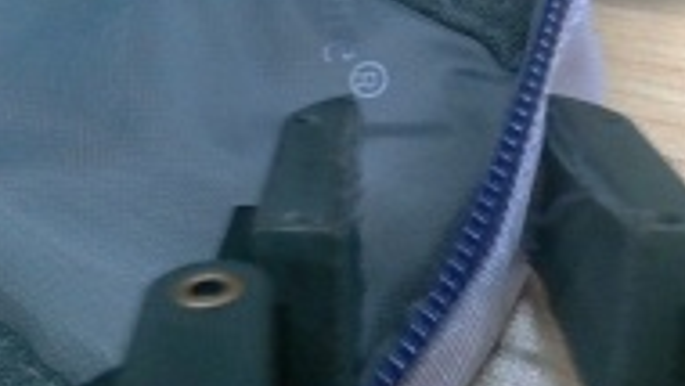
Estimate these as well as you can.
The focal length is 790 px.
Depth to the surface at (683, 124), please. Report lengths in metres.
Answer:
~0.123 metres
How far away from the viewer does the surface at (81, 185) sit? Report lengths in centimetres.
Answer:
~12.5 centimetres
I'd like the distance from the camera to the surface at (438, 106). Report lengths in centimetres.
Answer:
~11.2 centimetres
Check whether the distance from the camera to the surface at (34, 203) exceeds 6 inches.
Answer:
nope
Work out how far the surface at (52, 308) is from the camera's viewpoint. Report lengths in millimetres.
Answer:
~110 millimetres
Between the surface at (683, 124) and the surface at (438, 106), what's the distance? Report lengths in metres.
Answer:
~0.043 metres
